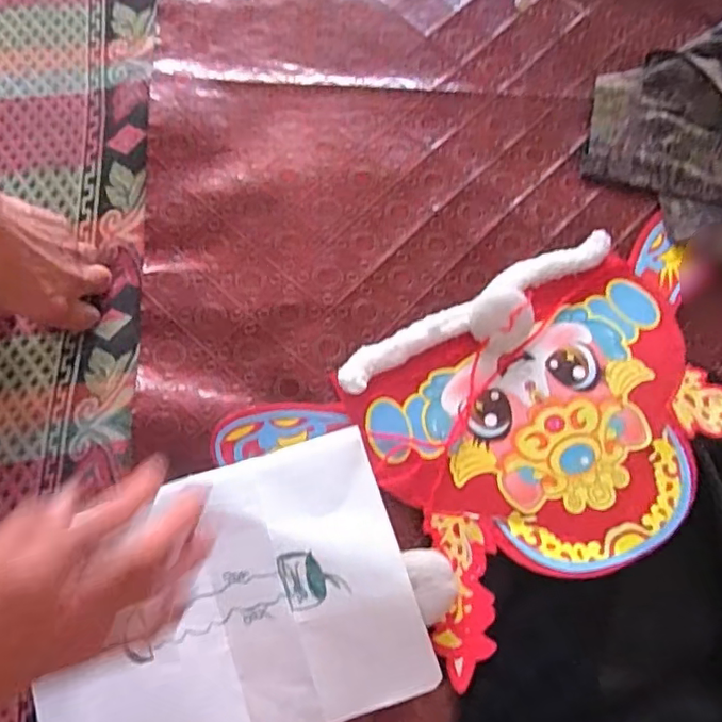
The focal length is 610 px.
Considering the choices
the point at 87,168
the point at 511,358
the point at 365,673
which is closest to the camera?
the point at 365,673

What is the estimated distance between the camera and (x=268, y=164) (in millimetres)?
518

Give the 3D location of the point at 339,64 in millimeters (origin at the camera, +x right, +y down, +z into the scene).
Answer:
(-20, -266, 550)

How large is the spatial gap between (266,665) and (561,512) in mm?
228

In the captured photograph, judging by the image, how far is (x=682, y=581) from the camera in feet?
1.404

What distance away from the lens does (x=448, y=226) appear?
514 mm

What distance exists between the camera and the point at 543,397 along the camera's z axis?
459 mm

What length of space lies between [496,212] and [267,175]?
0.642 ft

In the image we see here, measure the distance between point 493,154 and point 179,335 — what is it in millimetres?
312

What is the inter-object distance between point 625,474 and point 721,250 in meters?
0.222

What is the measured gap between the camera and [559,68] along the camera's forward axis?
0.565 metres

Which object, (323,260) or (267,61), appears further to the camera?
(267,61)

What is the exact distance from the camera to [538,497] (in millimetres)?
437

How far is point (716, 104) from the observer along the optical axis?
0.538 metres

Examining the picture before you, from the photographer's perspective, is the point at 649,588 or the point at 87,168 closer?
the point at 649,588

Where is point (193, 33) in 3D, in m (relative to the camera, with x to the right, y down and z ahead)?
(-0.151, -0.294, 0.551)

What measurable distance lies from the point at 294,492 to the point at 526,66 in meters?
0.435

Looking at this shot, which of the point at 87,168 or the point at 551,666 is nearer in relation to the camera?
the point at 551,666

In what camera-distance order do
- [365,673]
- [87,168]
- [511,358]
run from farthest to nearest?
1. [87,168]
2. [511,358]
3. [365,673]

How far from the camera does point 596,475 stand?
44.0cm

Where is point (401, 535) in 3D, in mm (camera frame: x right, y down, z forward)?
(29, 125, 441)

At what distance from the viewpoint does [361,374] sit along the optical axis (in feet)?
1.486

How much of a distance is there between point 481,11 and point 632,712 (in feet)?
1.940
